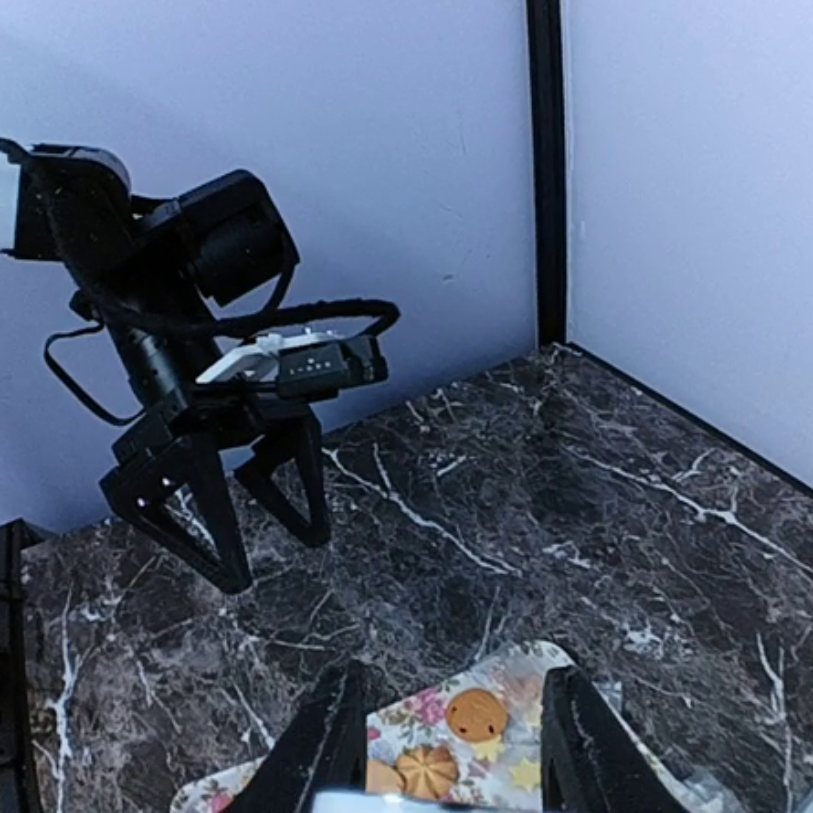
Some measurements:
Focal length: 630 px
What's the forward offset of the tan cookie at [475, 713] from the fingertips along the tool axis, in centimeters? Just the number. 18.2
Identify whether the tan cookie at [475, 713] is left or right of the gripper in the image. right
